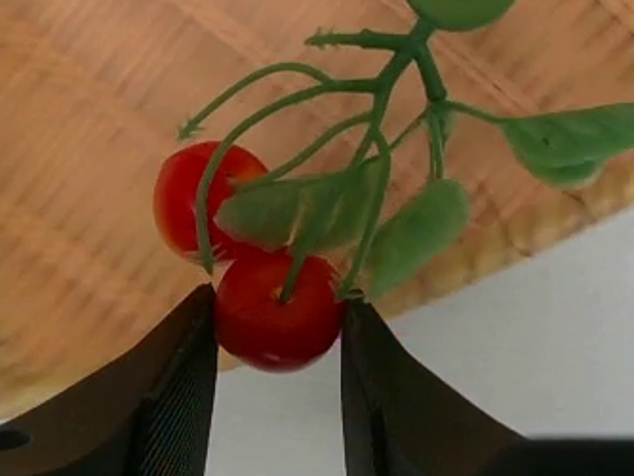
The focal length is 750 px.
(1) Let me know the depth of point (79, 347). Tell me briefly.
Solution: About 0.22m.
(2) Let me know the depth of point (534, 317). Tell me briefly.
Solution: About 0.26m.
(3) Let me know the depth of point (318, 296). Tell me briefly.
Solution: About 0.14m.
(4) Let me know the depth of point (172, 149). Tell me briefly.
Solution: About 0.23m.
(5) Let me know the depth of point (128, 336). Tell me briefly.
Solution: About 0.22m.
(6) Let me know the depth of point (219, 339). Tell me briefly.
Solution: About 0.14m.
